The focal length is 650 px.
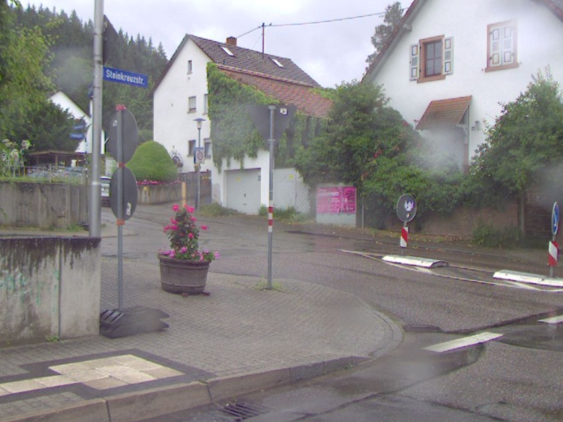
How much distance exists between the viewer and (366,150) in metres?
25.9

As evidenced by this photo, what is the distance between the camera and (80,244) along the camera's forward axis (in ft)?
22.8

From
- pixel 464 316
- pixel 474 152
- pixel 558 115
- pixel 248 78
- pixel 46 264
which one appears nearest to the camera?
pixel 46 264

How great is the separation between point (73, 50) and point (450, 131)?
23375mm

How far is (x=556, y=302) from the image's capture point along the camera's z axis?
1437 centimetres

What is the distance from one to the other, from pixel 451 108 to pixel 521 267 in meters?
11.5

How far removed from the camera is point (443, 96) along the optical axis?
25799 millimetres

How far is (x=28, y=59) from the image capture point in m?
23.1

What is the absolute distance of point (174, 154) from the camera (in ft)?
138

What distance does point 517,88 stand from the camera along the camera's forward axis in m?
24.2

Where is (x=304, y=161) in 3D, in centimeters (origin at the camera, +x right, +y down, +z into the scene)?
(87, -197, 2741)

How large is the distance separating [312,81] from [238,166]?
1687 centimetres

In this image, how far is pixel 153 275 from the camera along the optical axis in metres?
10.2

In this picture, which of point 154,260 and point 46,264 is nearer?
point 46,264

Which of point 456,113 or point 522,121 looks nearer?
point 522,121

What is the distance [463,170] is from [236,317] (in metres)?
17.1

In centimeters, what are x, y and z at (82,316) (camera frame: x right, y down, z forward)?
(-219, 112, 696)

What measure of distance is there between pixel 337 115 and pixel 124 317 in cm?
2065

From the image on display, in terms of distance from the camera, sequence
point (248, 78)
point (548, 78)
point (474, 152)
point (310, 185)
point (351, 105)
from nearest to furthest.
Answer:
point (474, 152) < point (548, 78) < point (351, 105) < point (310, 185) < point (248, 78)

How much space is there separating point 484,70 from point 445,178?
4.45m

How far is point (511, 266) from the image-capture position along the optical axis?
1485 cm

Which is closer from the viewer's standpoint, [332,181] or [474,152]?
[474,152]

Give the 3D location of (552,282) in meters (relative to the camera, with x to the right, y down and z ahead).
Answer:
(5.61, 1.45, 14.40)
